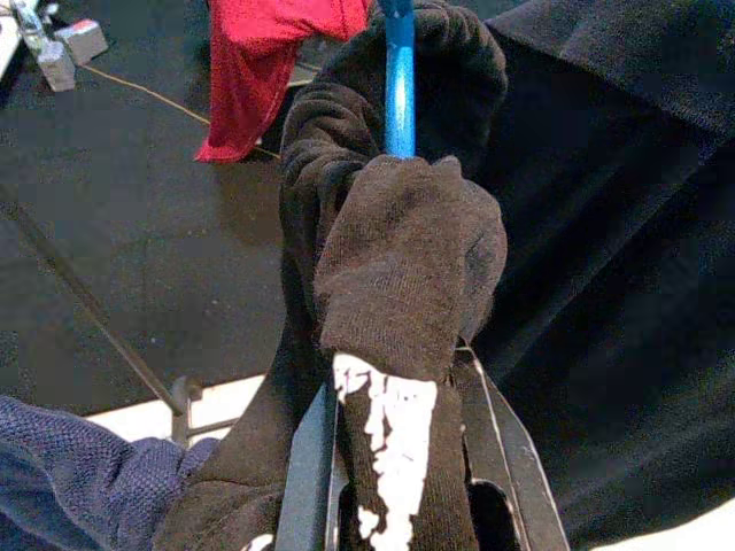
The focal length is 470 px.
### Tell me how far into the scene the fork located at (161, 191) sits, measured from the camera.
I don't see any fork in this image.

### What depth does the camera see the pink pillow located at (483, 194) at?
There isn't a pink pillow in this view.

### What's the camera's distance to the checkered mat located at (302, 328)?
I don't see any checkered mat in this image.

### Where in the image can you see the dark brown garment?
(403, 263)

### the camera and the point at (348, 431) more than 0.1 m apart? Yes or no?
No.

